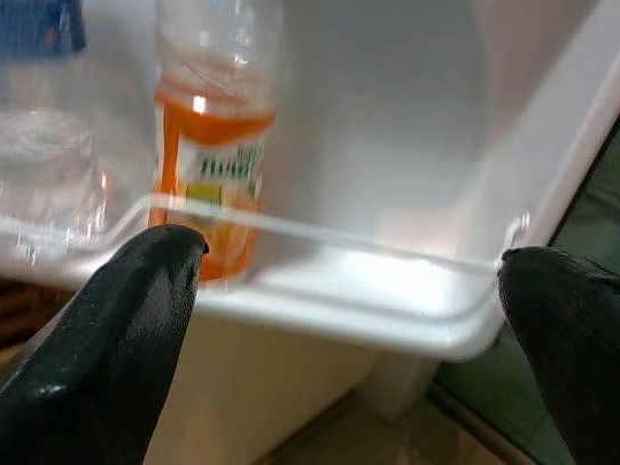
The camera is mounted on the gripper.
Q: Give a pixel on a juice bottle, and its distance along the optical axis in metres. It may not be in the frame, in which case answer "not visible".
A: 214,114, 0.201 m
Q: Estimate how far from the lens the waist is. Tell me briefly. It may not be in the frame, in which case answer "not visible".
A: not visible
